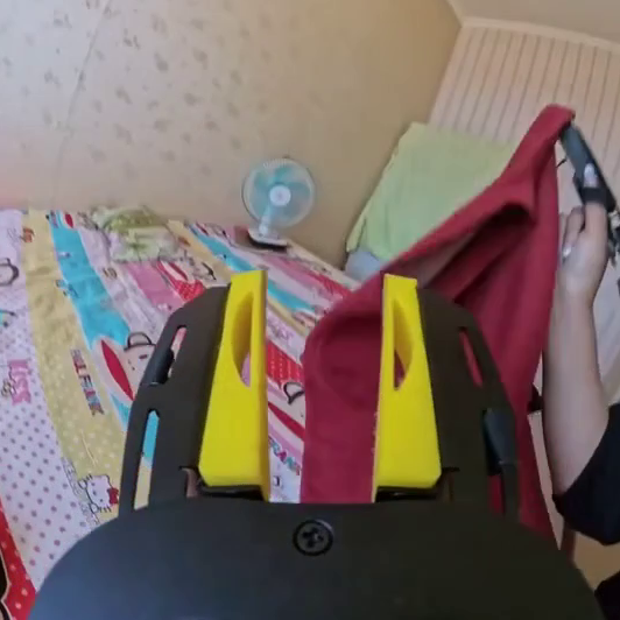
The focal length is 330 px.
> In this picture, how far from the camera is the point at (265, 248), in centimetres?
Seen from the camera, the point at (265, 248) lies at a depth of 167.7 cm.
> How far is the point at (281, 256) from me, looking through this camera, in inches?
The point at (281, 256) lies at roughly 63.9 in from the camera.
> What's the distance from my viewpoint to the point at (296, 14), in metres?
The camera is separated from the point at (296, 14) by 1.359 m.
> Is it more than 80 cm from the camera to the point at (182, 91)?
Yes
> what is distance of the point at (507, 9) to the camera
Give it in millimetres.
Looking through the camera, the point at (507, 9) is about 1798 mm away.
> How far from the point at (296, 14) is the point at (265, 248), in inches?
As the crow flies, the point at (265, 248) to the point at (296, 14) is 53.0 in.
